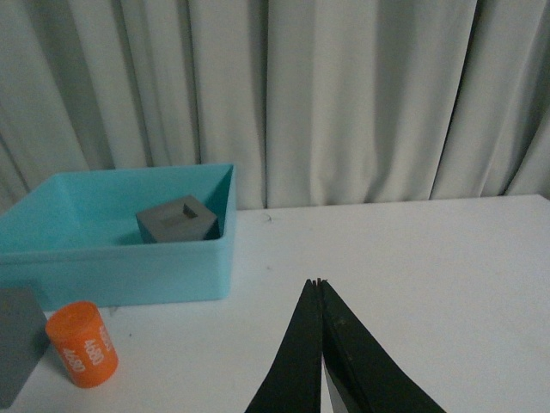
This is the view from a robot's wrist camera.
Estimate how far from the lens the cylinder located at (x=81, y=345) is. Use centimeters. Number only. 32.9
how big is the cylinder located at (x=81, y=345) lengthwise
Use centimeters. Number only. 9.3
